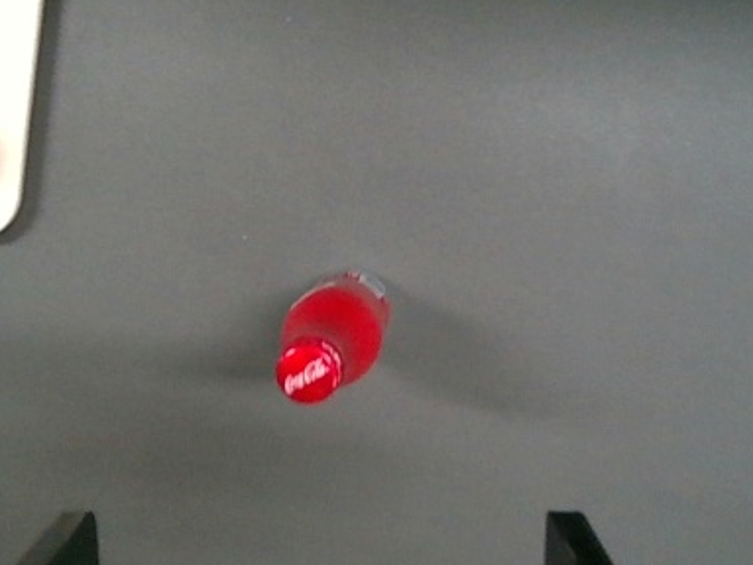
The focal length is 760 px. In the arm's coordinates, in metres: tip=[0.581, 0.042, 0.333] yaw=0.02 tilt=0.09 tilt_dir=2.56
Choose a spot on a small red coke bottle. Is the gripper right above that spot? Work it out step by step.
Small red coke bottle: at (337, 323)
Where the gripper would land: (378, 331)
Offset right in the picture ≈ -0.017 m
Offset up in the picture ≈ 0.010 m
Picture right, in the arm's axes = (cos(yaw), sin(yaw)) = (cos(0.02), sin(0.02)) = (1.000, 0.020)
Picture up, in the arm's axes = (-sin(yaw), cos(yaw)) = (-0.020, 1.000)
Move = offset right × picture right + offset up × picture up = -0.017 × (1.000, 0.020) + 0.010 × (-0.020, 1.000) = (-0.017, 0.010) m
Target = tip + move = (0.581, 0.042) + (-0.017, 0.010) = (0.564, 0.052) m
Distance to move = √((-0.017)² + 0.010²) = 0.01972 m
Lined up (within 0.02 m)? 0.01972 < 0.02, so yes
